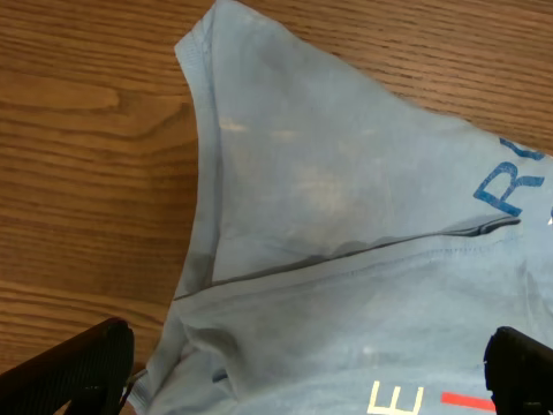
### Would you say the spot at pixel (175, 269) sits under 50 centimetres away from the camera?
yep

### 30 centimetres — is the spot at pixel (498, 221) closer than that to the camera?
yep

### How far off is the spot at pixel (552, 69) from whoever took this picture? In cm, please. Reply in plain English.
From where the picture was taken, the spot at pixel (552, 69) is about 20 centimetres away.

